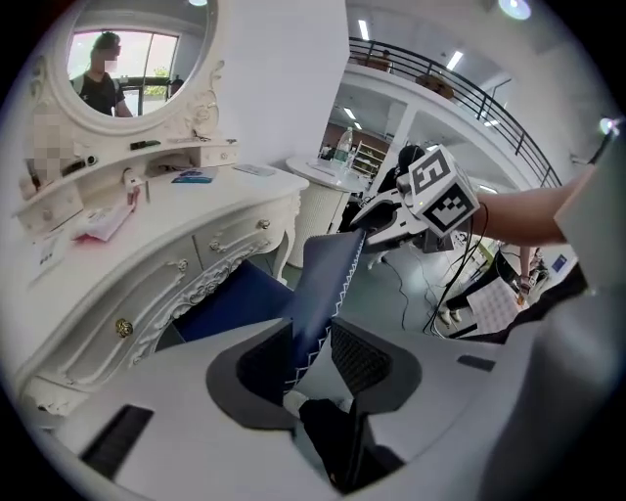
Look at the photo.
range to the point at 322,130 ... 136.2 centimeters
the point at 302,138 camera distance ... 111.4 centimeters
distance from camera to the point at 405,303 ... 126.7 centimeters
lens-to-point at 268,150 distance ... 82.3 centimeters
